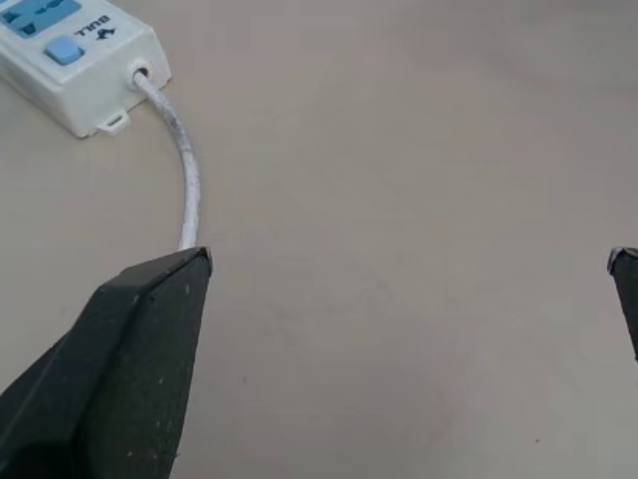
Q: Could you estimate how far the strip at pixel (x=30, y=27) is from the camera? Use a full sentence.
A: The camera sees the strip at pixel (x=30, y=27) at a depth of 28.6 centimetres.
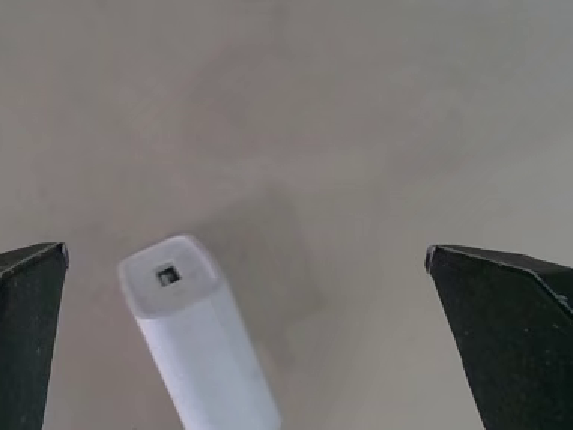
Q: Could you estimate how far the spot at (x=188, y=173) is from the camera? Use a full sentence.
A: The camera sees the spot at (x=188, y=173) at a depth of 14.7 centimetres.
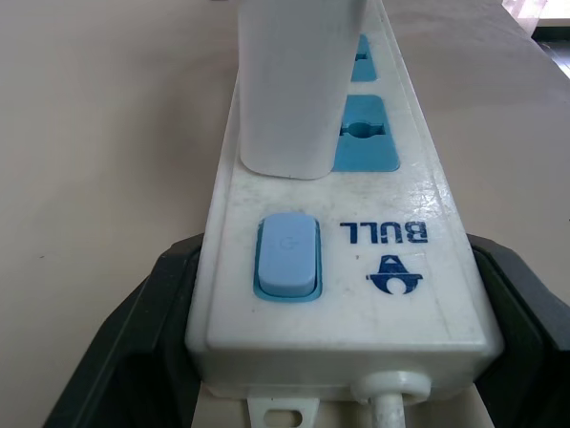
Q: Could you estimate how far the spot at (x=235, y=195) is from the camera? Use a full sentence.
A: The camera sees the spot at (x=235, y=195) at a depth of 8.6 centimetres.
